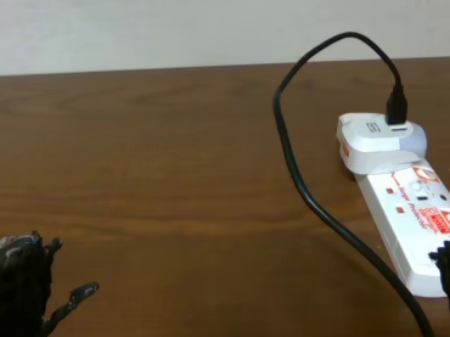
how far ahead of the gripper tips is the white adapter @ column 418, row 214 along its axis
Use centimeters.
approximately 17.0cm

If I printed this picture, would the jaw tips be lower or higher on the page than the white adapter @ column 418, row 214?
lower

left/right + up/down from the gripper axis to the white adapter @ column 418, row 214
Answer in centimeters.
13.4cm to the right, then 11.2cm down

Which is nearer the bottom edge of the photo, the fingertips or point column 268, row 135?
the fingertips

